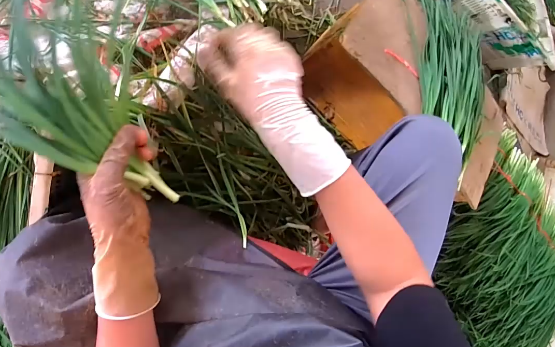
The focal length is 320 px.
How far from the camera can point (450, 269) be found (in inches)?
33.39

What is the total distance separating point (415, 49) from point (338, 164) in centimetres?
44.9

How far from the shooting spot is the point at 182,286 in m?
0.349

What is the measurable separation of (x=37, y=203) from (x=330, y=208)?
1.320 feet

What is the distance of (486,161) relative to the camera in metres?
0.674

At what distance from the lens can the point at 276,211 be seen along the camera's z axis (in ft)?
2.186

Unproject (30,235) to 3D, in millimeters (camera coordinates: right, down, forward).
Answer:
(-294, 64, 293)

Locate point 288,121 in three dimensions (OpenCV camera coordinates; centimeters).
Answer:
(1.2, -5.1, 31.5)

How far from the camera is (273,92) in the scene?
0.315 m

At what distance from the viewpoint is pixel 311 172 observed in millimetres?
321

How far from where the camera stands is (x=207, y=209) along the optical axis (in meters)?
0.611

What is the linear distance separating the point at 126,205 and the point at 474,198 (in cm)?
72.7

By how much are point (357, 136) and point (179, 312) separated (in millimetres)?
654

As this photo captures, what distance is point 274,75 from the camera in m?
0.318

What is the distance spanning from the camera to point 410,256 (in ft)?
1.081

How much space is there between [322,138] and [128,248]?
0.725 feet

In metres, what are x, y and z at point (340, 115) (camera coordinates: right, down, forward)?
(0.166, -0.152, 0.806)

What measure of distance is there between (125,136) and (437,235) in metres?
0.433
